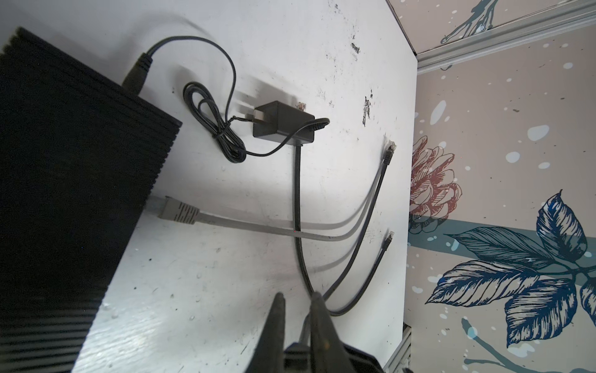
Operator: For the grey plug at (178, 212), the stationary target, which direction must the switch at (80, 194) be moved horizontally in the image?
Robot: Right
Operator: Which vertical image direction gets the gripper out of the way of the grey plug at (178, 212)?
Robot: Down
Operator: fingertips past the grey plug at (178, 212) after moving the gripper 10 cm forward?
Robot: Yes
